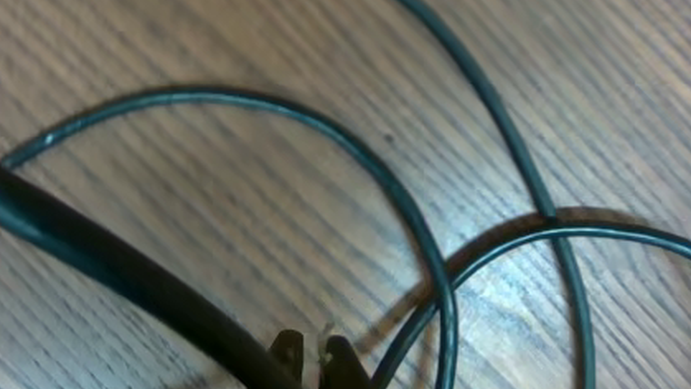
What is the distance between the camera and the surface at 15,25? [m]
The surface at 15,25 has a depth from the camera of 0.150 meters.
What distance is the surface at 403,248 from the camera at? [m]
Looking through the camera, the surface at 403,248 is about 0.163 meters away.
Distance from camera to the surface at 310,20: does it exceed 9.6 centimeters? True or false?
true
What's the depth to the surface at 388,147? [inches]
The estimated depth of the surface at 388,147 from the camera is 6.4 inches.
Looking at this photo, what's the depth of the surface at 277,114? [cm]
The distance from the camera to the surface at 277,114 is 15.8 centimeters.
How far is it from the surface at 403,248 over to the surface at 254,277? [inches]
The surface at 403,248 and the surface at 254,277 sit about 1.8 inches from each other.
